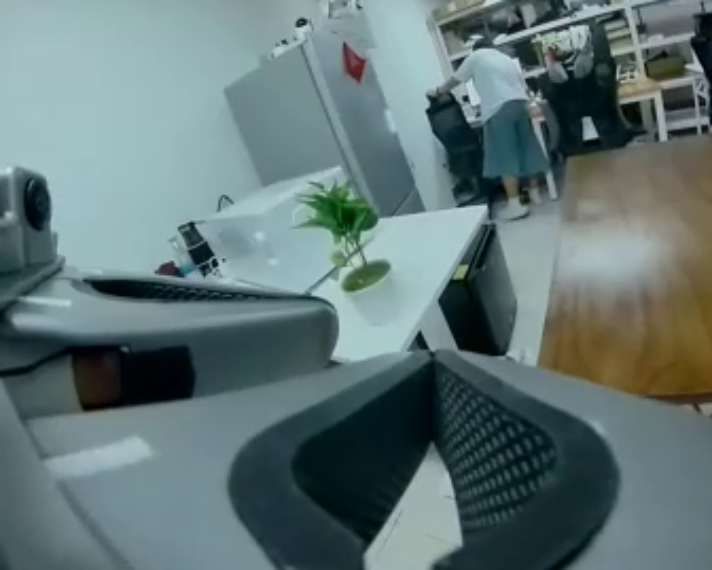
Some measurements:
Query: what is distance of the plant at [342, 221] to the camera
Roughly is fine.
Result: 54 cm
Query: The point at [380, 208] or the point at [316, 232], which one's closer?
Result: The point at [316, 232]
Query: The point at [613, 121] is less than 300 cm from camera, true? Yes or no?
Result: Yes
Query: Depth reading at the point at [234, 380]? Roughly is fine.
Result: 10 cm
Query: Distance of the point at [210, 263] from camera < 200 cm? Yes or no?
Result: Yes
